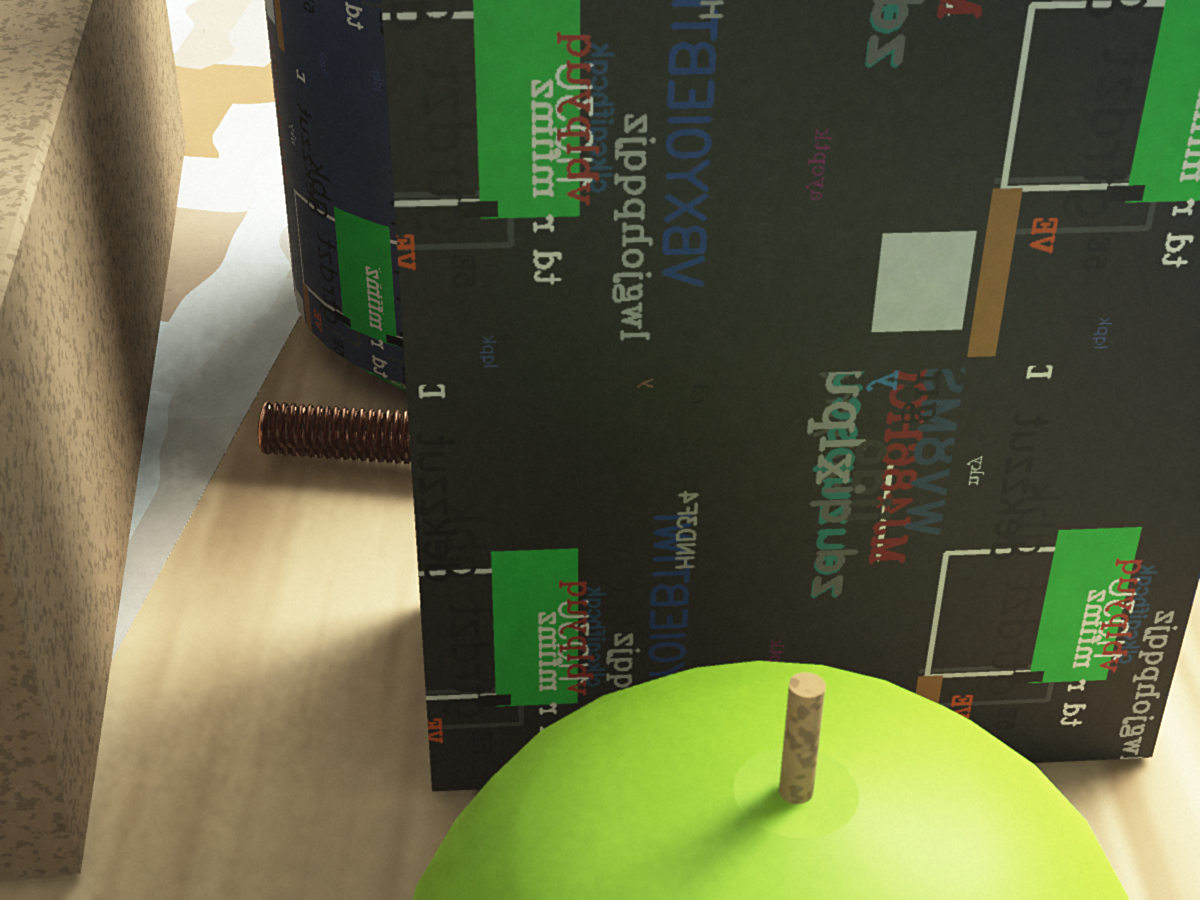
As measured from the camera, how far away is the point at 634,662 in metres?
0.190

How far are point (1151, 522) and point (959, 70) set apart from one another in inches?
2.31

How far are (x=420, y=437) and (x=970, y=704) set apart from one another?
73 mm

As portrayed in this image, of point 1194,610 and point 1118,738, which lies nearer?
point 1118,738

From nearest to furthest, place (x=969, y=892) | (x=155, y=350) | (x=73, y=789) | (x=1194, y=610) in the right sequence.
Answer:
(x=969, y=892)
(x=73, y=789)
(x=1194, y=610)
(x=155, y=350)

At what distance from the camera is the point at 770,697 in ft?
0.435

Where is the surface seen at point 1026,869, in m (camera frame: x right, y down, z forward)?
(0.030, 0.030, 0.122)

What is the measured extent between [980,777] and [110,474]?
0.449ft

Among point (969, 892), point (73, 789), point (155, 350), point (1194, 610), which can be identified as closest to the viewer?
point (969, 892)

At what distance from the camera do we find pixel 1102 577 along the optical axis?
0.619 feet

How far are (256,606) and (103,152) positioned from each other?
0.067 m

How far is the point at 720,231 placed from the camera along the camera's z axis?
0.528 feet

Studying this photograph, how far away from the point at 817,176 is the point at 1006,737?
78mm

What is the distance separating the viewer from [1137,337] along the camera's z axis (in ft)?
0.561

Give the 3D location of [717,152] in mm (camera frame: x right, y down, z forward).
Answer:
(11, -27, 156)

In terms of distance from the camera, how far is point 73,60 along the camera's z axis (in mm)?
220

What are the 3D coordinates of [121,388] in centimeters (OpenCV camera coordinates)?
(-6.7, -0.9, 24.0)

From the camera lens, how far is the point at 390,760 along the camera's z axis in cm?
20.5

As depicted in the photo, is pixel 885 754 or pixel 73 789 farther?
pixel 73 789

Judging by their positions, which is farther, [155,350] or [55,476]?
[155,350]

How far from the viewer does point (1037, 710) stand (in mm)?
199

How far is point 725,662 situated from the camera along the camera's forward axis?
19.1 cm

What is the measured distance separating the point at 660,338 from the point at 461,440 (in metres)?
0.023
